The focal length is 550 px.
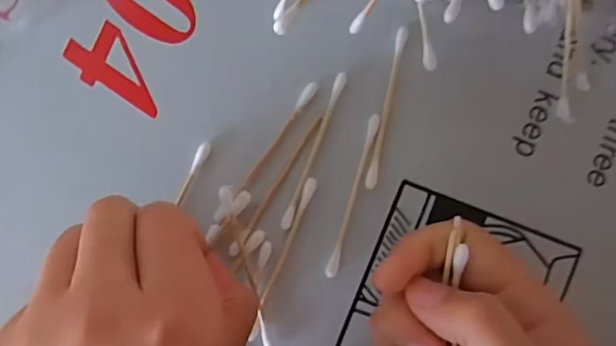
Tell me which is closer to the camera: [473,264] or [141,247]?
[141,247]

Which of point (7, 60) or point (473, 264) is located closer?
point (473, 264)

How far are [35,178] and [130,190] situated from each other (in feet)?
0.126

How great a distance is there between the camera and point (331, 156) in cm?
23.5

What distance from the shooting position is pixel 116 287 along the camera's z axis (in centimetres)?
16.1

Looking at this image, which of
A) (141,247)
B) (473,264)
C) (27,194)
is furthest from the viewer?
(27,194)

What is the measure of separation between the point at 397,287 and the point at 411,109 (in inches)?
3.35

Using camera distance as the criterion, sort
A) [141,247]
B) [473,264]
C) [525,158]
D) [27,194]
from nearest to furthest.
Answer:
1. [141,247]
2. [473,264]
3. [27,194]
4. [525,158]

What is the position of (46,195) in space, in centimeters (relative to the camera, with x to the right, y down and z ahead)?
(-10.8, 0.9, 22.5)

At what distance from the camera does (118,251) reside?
0.171 metres

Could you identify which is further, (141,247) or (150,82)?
(150,82)

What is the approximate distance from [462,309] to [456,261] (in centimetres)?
2.3

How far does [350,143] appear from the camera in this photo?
0.774 feet

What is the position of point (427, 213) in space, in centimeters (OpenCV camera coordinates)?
(5.3, 1.8, 24.1)

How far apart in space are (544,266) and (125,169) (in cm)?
19.0

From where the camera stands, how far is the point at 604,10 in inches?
9.80

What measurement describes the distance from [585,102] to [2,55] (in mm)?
254

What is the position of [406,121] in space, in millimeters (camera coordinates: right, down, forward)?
(44, -23, 241)

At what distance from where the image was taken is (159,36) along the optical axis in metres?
0.230

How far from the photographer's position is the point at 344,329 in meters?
0.237

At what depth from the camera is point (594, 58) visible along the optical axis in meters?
0.253

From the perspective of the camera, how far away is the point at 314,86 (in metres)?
0.236

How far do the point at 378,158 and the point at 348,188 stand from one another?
19mm
